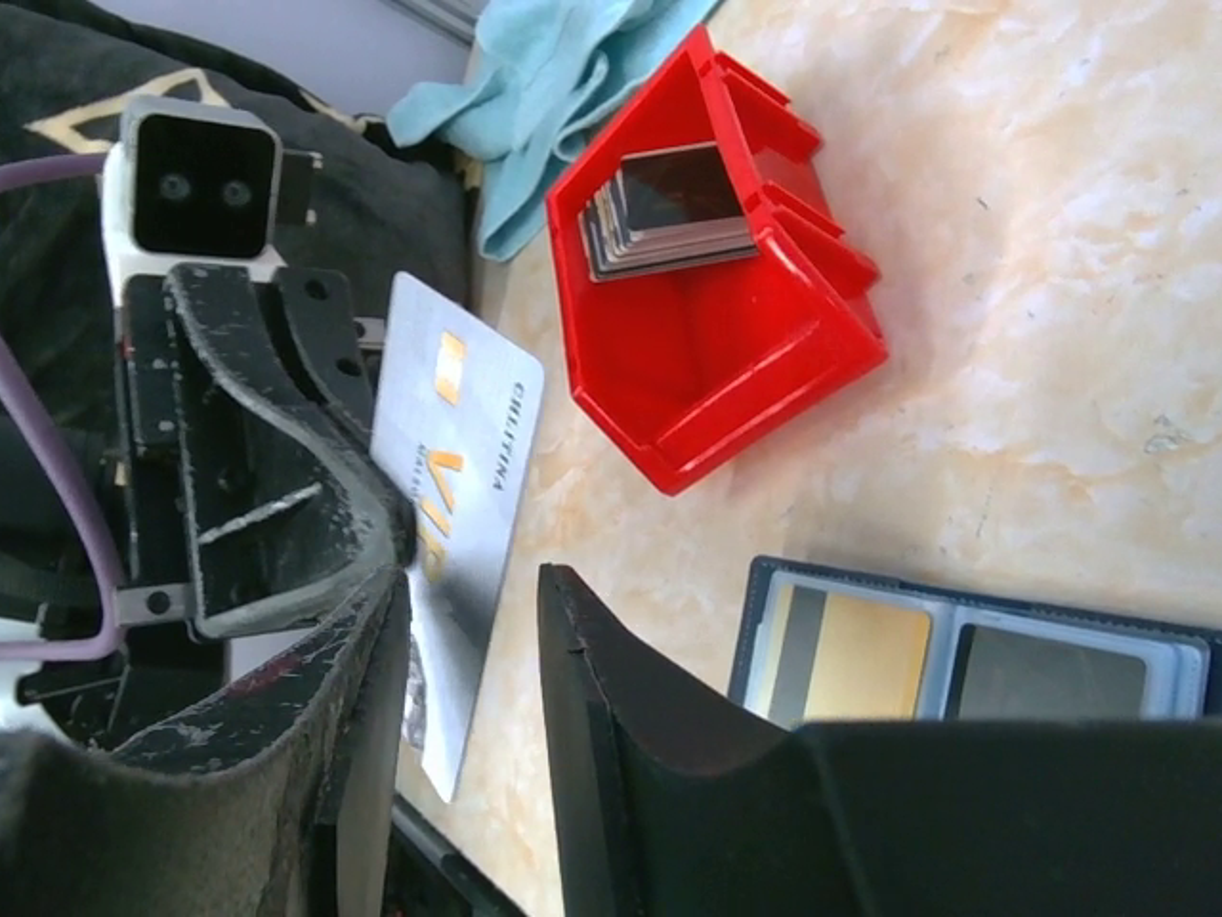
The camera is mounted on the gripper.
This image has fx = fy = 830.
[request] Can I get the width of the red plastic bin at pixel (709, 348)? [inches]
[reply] Maybe 5.4 inches.
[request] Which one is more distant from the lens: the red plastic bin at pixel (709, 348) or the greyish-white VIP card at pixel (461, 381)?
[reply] It's the red plastic bin.
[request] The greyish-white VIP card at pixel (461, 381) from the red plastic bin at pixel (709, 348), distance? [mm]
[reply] 316 millimeters
